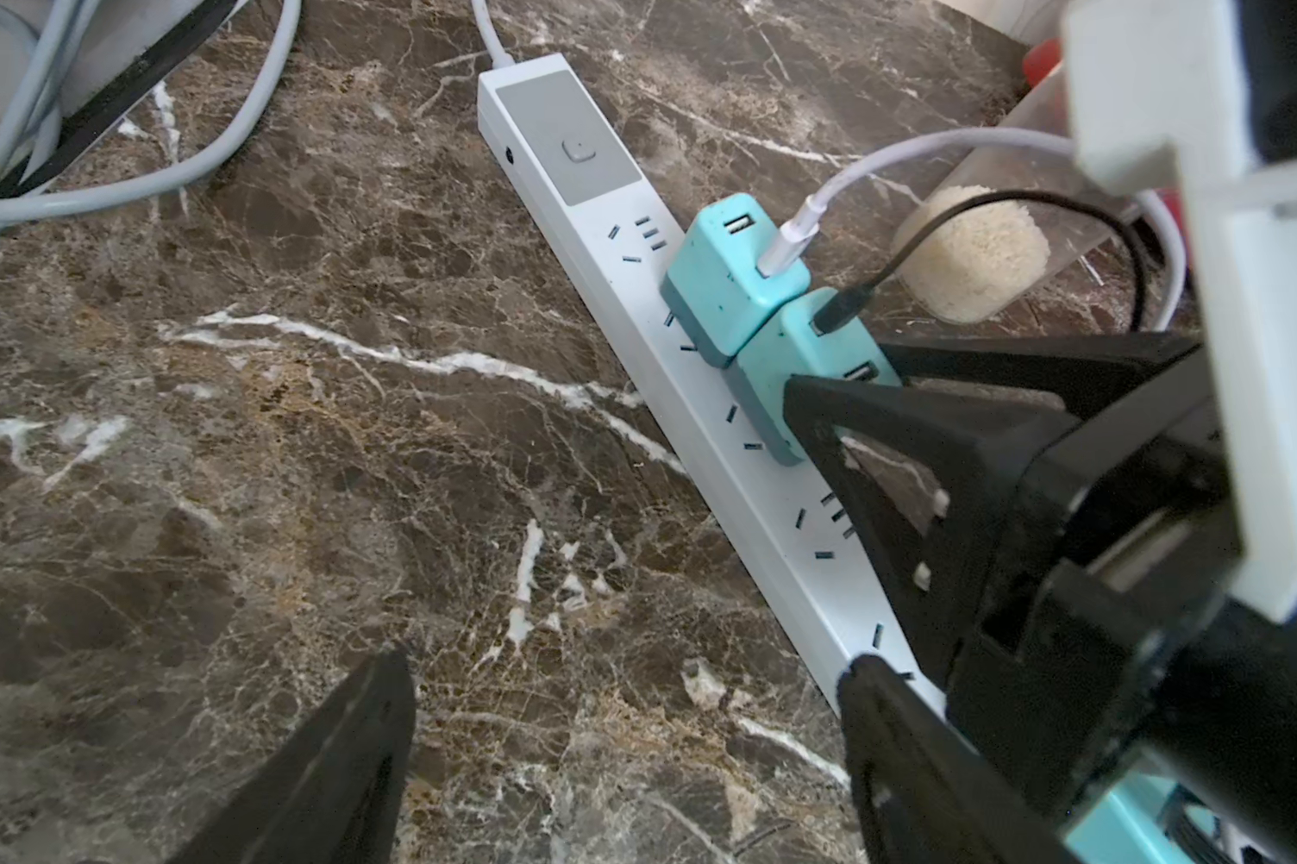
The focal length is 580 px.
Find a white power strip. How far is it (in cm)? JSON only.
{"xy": [612, 233], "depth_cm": 23.6}
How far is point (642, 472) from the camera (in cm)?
23.0
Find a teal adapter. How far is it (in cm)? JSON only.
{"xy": [722, 297], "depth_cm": 19.4}
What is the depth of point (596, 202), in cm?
24.0
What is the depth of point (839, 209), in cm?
31.7
